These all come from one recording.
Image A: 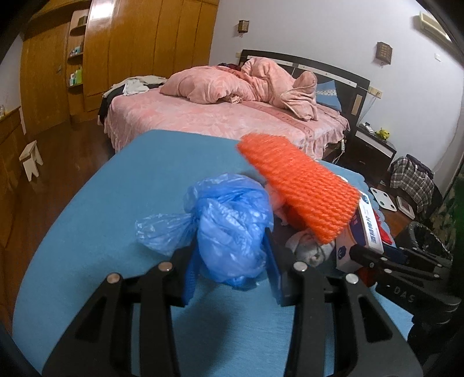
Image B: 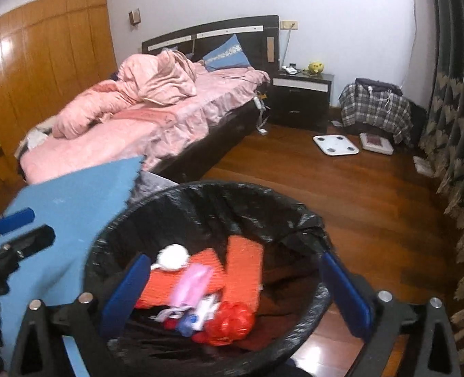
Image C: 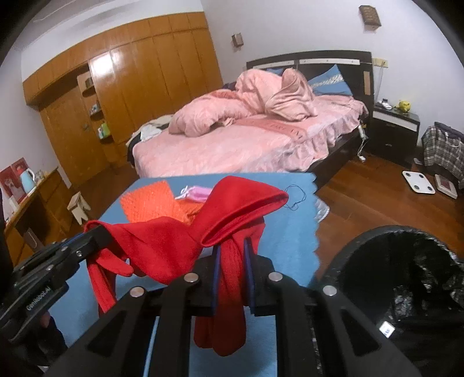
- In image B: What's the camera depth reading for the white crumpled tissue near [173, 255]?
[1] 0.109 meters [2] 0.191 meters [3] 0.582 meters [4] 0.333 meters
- 4
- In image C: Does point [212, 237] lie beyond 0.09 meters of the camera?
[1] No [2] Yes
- 2
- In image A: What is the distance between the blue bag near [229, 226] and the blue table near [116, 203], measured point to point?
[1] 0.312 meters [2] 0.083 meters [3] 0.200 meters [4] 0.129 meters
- 3
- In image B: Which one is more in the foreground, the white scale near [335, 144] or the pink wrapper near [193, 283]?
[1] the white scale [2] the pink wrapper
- 2
